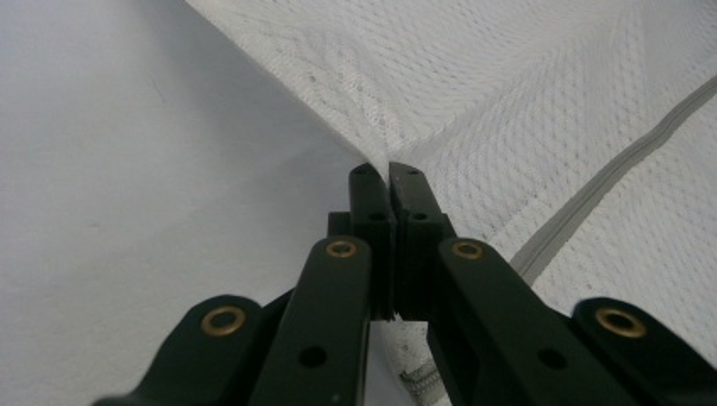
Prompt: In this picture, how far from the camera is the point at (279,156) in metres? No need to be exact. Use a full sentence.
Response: From the lens, the point at (279,156) is about 0.13m away.

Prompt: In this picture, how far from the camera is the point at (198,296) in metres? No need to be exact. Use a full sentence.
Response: From the lens, the point at (198,296) is about 0.11m away.

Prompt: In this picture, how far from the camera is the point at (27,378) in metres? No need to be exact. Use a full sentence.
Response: From the lens, the point at (27,378) is about 0.09m away.

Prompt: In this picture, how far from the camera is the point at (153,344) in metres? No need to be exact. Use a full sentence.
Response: From the lens, the point at (153,344) is about 0.10m away.

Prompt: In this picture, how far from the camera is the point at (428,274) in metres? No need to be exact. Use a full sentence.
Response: From the lens, the point at (428,274) is about 0.08m away.

